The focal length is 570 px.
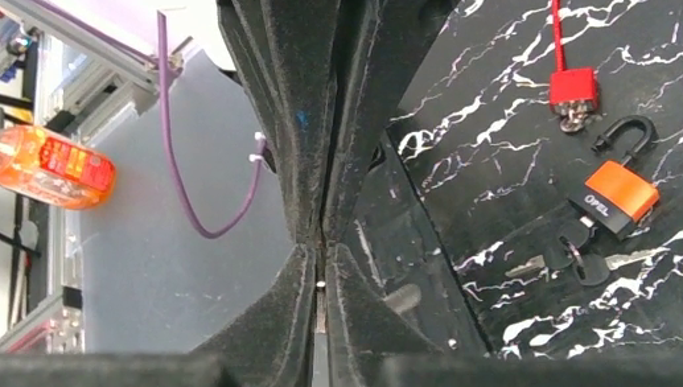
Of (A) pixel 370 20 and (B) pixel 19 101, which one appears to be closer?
(A) pixel 370 20

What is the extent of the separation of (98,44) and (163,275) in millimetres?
341

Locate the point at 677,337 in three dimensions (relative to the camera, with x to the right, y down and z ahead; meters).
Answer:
(0.214, 0.092, 0.370)

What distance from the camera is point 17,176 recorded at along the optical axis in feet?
2.456

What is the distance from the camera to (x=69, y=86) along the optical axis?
1002mm

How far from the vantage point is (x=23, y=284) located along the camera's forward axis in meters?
2.494

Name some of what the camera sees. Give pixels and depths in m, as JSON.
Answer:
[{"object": "small red padlock", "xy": [575, 94], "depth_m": 0.444}]

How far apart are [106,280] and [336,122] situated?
2.353 ft

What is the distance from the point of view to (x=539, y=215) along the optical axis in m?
0.450

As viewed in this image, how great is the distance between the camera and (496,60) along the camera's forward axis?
52.4cm

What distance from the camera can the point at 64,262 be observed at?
851mm

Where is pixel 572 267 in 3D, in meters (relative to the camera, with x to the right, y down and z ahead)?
(0.167, 0.053, 0.418)

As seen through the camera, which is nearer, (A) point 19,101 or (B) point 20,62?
(B) point 20,62

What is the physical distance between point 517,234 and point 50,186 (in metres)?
0.631

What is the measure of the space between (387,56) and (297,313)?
0.066m

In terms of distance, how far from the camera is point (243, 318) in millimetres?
93

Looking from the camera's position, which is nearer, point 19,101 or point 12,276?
point 19,101

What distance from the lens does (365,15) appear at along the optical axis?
12.8 cm
